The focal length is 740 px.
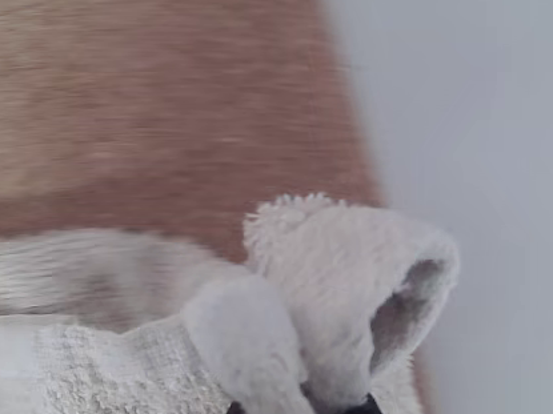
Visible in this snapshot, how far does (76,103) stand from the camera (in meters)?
0.161

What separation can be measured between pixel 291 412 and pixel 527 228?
0.085 metres

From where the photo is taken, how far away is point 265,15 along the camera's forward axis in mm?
152

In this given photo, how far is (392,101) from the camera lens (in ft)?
0.494

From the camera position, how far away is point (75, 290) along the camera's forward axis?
15.5 cm

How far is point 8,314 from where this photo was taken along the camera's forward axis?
15.5 centimetres

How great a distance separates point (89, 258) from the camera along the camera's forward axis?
0.510ft

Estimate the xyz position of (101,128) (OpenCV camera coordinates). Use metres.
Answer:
(-0.040, -0.018, 0.161)

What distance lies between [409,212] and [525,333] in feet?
0.122

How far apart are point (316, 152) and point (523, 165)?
0.144ft

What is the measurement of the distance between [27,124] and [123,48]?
0.030 meters

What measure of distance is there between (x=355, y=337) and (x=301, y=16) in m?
0.081

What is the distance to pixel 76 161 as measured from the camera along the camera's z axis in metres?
0.163

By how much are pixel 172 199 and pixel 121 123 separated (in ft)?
0.068

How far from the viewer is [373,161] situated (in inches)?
6.01

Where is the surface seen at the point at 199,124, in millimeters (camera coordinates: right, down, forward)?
(-17, -18, 157)

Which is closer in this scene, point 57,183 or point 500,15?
point 500,15

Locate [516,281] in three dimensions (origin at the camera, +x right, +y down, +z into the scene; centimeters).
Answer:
(5.1, 1.6, 15.1)

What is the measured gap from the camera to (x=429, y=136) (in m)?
0.150
